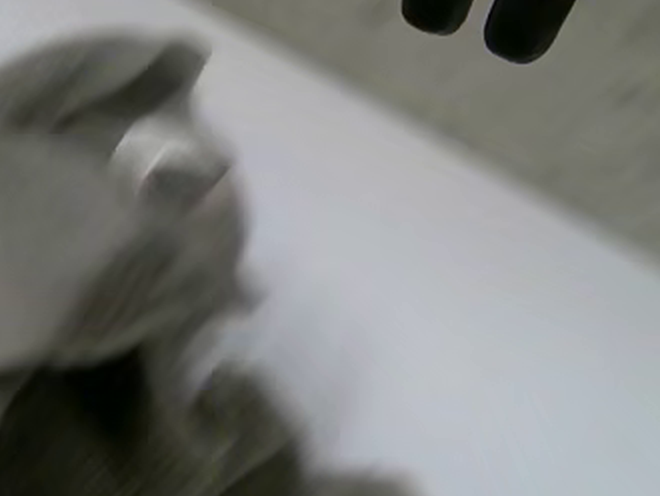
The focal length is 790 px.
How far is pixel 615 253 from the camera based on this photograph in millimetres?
674

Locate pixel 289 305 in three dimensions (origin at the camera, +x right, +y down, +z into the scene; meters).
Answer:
(-0.022, 0.029, 0.407)

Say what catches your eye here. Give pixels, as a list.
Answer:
- bunched cloth [15,271]

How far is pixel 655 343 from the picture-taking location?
1.895 feet

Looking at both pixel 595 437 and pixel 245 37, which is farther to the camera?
pixel 245 37

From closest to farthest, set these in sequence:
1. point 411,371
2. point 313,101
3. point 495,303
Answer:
point 411,371 < point 495,303 < point 313,101

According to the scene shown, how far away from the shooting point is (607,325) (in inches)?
22.26

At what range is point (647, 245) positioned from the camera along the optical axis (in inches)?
26.80

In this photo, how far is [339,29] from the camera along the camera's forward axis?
0.67m

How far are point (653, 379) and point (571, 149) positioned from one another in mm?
207

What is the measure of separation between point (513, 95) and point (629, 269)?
0.539 feet

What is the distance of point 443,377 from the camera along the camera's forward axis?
1.394 feet

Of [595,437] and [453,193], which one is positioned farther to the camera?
[453,193]

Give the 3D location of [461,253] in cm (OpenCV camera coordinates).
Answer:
(8.5, 0.3, 54.7)

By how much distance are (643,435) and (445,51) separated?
0.33 meters

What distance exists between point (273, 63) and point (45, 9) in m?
0.20

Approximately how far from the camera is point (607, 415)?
1.555 ft

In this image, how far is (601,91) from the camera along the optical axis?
637mm
